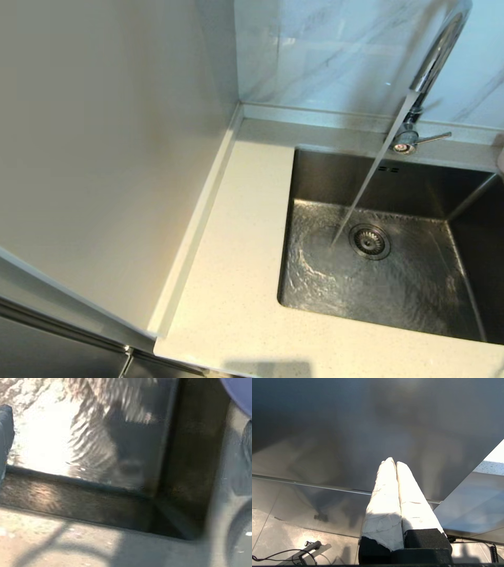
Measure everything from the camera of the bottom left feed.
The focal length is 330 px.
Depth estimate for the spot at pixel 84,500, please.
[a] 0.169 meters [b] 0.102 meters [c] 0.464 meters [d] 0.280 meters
[c]
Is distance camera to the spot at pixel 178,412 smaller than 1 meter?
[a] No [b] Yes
[b]
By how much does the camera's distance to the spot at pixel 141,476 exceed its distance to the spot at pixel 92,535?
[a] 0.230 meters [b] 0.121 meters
[a]
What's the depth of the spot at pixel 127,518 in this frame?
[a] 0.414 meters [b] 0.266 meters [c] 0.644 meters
[a]
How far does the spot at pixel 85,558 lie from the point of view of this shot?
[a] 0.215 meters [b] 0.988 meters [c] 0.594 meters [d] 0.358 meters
[d]
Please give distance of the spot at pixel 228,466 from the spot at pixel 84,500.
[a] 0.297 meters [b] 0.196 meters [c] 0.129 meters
[b]
